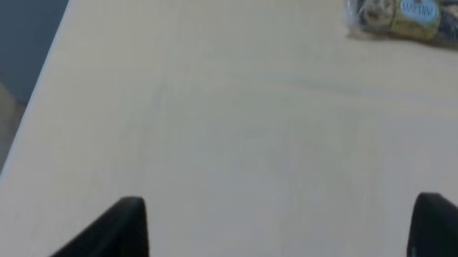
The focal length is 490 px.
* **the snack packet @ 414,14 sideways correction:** 12.7 cm to the right
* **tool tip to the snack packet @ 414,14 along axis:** 31.2 cm
